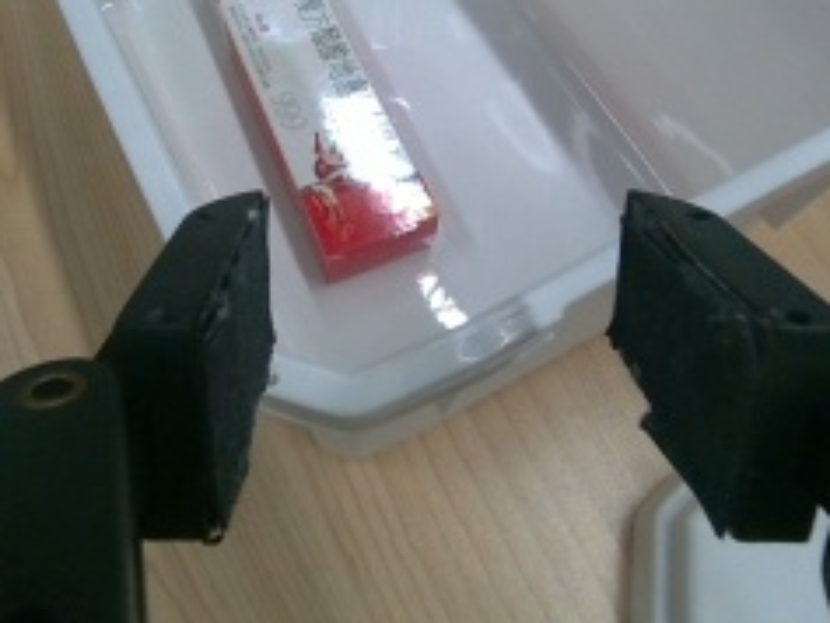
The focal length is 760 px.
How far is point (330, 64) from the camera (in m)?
0.277
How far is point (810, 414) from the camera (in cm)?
7.2
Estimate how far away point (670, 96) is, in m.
0.264
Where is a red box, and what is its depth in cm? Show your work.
Position in the image: (362, 197)
Edge pixels: (263, 122), (366, 77)
Span in pixels = √((366 − 263)² + (122 − 77)²) = 112 px
Actual span ≈ 4.0 cm
Distance from the camera = focal length × actual span / span in pixels = 760 × 4.0 / 112 = 27.1 cm
